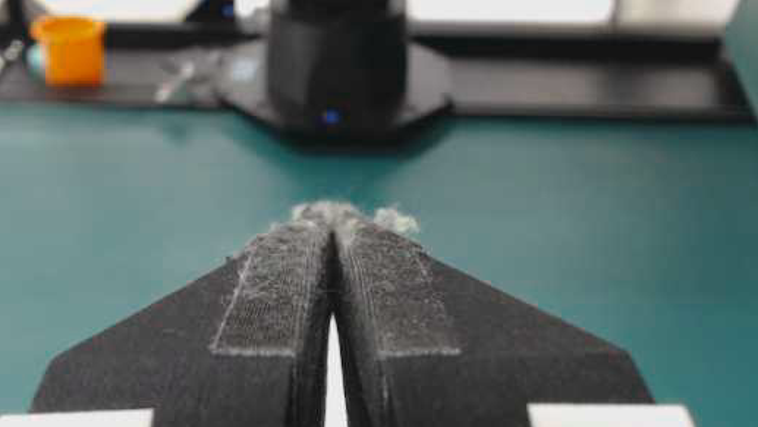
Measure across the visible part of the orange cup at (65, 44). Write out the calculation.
Physical span ≈ 6.5 cm
Edges: (64, 87), (66, 15)
Apparent span = sqrt((66 - 64)^2 + (87 - 15)^2) = 72 px
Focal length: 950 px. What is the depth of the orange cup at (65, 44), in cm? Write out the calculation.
Depth = focal length * physical span / apparent span = 950 * 6.5 / 72 = 85.8 cm
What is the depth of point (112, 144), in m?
0.762
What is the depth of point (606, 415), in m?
0.077
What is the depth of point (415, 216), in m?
0.681
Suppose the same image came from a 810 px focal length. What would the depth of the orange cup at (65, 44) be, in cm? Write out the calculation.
Depth = focal length * physical span / apparent span = 810 * 6.5 / 72 = 73.1 cm
